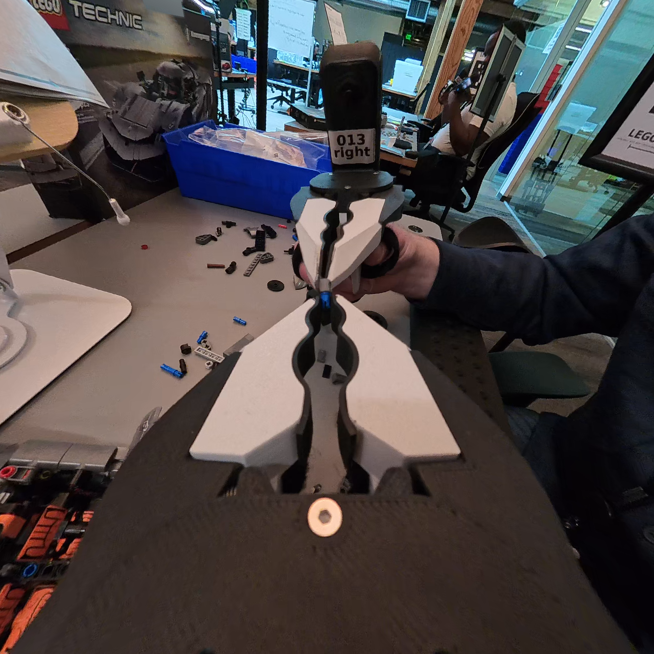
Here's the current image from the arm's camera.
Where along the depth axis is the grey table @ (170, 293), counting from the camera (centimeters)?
34.6 centimeters.
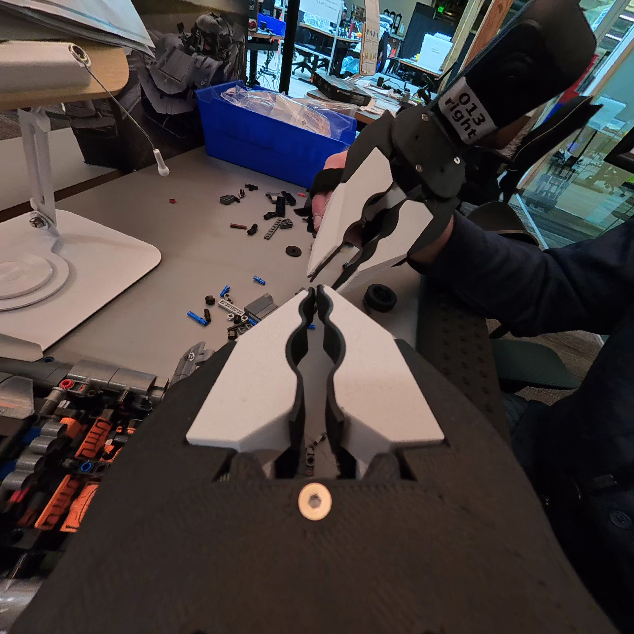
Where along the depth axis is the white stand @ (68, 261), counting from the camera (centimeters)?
28.7 centimeters.
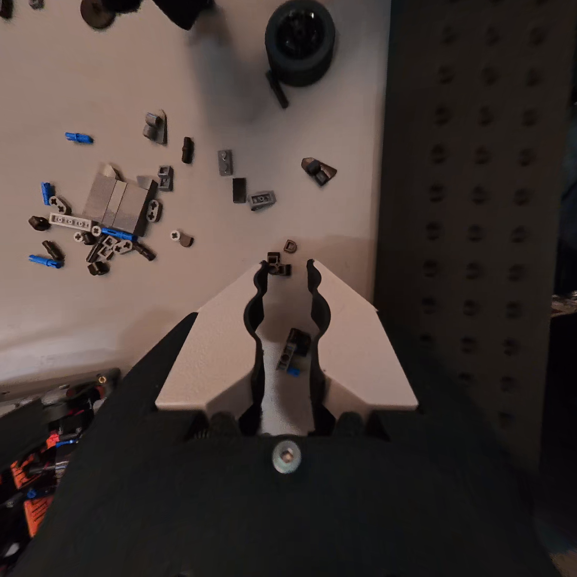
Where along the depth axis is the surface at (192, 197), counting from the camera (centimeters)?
17.2 centimeters.
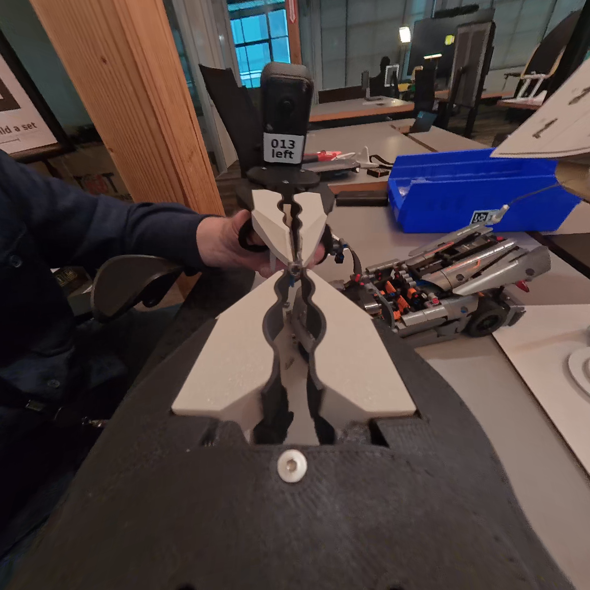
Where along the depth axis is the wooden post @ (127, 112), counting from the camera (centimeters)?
53.2 centimeters.
